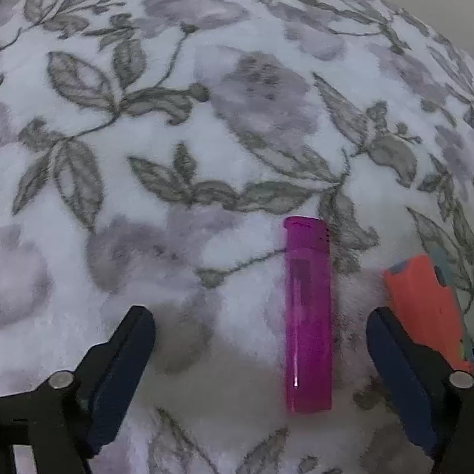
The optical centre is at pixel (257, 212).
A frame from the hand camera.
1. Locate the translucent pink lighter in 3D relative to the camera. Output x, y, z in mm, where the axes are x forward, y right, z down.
(127, 20, 40)
